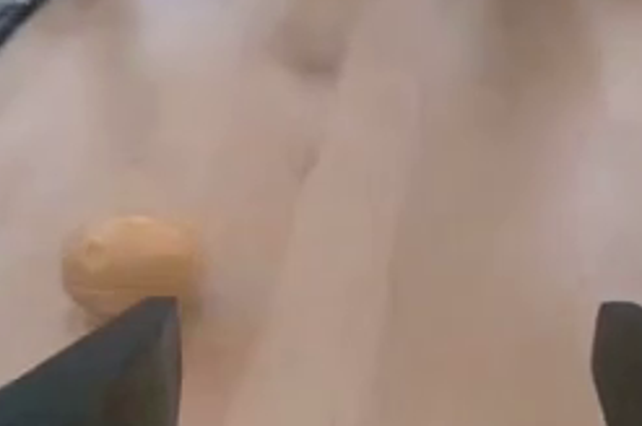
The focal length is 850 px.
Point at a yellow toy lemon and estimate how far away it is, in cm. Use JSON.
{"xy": [131, 253], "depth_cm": 32.5}
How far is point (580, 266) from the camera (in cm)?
34.1
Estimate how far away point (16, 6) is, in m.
0.604
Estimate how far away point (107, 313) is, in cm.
33.3
